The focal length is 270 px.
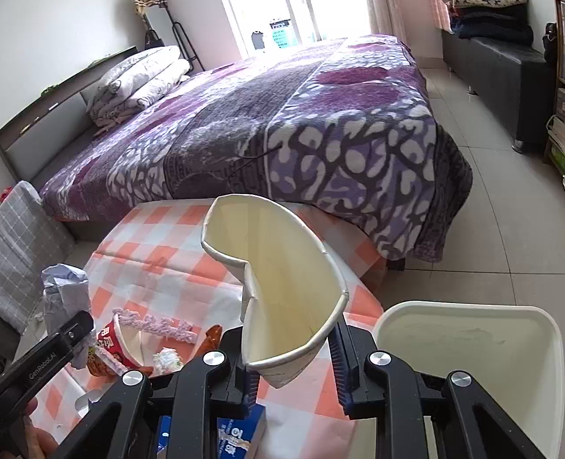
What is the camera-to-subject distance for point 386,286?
0.558 meters

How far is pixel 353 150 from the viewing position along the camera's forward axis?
1.269 feet

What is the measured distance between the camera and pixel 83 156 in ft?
3.940

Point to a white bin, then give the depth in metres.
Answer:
(474, 341), 0.251 metres

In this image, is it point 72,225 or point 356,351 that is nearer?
point 356,351

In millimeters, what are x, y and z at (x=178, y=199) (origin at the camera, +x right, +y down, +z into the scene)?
(-237, -70, 583)

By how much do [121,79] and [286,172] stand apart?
5.082ft

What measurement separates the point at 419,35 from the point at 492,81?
1.205 meters

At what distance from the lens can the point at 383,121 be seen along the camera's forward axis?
0.370 meters

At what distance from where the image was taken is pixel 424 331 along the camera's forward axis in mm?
265

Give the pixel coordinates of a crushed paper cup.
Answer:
(281,271)

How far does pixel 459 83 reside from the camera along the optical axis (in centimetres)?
134.3

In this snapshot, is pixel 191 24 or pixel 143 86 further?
pixel 191 24

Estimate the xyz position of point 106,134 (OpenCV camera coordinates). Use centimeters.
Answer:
(-114.4, -62.3, 139.7)

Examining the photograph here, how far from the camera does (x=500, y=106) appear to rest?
76.1 centimetres

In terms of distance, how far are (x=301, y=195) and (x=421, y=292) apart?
33.8 centimetres

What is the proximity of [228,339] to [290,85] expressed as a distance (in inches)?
26.78

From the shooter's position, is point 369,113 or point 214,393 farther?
point 369,113

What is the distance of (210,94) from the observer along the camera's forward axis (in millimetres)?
895
